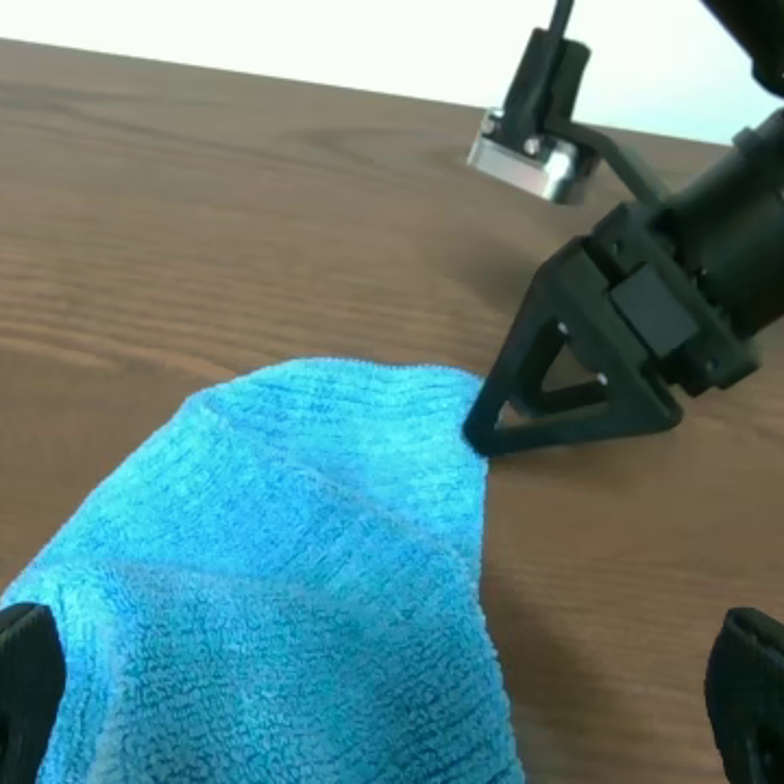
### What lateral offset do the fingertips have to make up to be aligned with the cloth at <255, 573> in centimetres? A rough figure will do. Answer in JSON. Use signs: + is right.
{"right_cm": -4}

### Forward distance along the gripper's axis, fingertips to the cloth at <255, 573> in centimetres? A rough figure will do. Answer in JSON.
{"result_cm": 10}

